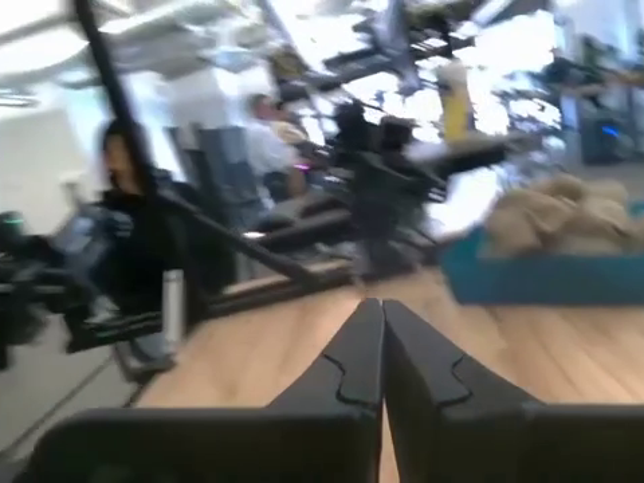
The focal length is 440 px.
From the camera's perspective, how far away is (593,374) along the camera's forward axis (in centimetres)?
36.8

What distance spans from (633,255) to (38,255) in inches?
34.75

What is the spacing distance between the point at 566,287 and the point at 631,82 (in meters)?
4.849

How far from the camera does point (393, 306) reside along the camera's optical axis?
0.099 meters

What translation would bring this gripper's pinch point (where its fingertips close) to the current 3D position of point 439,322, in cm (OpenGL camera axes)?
(13.5, -8.5, -44.0)

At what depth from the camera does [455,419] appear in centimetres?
5.7

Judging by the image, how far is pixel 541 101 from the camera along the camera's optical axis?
4.444m

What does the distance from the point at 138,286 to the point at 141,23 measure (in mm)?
4871

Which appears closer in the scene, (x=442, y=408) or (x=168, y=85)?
(x=442, y=408)

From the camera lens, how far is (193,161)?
15.220ft

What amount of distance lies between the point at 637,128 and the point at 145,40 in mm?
5244

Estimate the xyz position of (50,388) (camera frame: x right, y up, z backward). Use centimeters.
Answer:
(-170.0, -92.1, -277.1)

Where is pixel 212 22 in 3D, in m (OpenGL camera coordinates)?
(-1.164, 2.345, -4.687)

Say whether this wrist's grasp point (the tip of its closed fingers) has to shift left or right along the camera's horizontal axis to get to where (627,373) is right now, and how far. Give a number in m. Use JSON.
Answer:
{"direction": "right", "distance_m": 0.247}

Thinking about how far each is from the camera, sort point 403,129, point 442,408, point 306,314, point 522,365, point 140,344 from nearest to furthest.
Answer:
point 442,408 < point 522,365 < point 403,129 < point 306,314 < point 140,344

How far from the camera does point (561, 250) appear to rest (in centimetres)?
48.5

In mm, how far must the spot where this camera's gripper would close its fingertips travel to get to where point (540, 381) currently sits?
346

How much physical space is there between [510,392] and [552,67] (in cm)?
521.1

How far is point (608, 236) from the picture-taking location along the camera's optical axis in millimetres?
467

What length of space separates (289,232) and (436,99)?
0.541m

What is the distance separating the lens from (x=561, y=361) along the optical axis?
400 mm

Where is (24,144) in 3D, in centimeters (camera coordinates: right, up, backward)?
(-278.9, 91.5, -418.4)

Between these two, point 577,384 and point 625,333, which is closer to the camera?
point 577,384

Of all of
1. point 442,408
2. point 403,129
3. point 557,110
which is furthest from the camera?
point 557,110

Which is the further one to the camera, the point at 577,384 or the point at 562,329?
the point at 562,329

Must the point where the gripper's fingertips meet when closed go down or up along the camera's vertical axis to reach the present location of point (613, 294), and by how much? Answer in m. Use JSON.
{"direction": "down", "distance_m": 0.038}

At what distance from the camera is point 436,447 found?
0.064 metres
